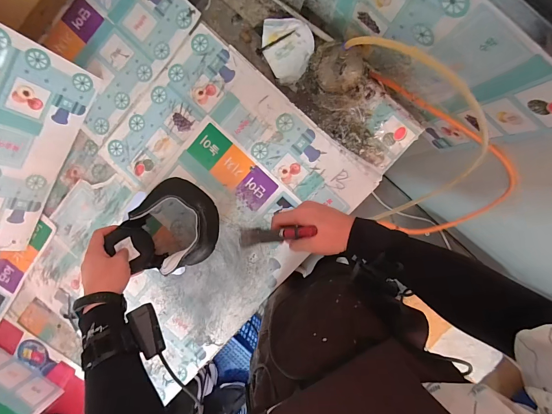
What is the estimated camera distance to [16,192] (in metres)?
0.679

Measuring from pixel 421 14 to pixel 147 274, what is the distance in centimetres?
74.9

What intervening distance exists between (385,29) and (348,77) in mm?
91

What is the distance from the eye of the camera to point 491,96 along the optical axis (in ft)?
1.416

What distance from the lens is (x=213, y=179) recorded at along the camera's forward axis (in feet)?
2.242

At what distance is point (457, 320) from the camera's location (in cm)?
39.3

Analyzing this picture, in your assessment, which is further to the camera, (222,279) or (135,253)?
(222,279)

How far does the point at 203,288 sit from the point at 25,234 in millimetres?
467

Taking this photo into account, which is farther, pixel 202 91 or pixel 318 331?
pixel 202 91

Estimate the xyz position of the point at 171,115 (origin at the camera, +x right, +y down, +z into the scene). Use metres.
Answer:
(-0.243, -0.214, 0.678)

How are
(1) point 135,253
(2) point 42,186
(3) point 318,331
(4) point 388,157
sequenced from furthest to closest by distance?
1. (2) point 42,186
2. (4) point 388,157
3. (1) point 135,253
4. (3) point 318,331

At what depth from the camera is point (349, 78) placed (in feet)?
1.704

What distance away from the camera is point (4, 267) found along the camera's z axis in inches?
29.74

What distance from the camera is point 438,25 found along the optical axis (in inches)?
15.59

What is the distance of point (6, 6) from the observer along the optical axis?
59.7 centimetres

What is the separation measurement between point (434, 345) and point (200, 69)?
1.150 metres

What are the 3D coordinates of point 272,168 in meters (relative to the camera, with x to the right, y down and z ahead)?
(-0.009, -0.089, 0.669)

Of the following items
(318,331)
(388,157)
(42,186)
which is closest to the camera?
(318,331)

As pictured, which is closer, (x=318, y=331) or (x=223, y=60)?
(x=318, y=331)

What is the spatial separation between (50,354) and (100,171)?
516 mm

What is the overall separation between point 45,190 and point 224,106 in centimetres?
49.5

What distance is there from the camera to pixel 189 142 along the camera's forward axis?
0.683 metres

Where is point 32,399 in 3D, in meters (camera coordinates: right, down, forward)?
(-0.602, 0.476, 0.720)
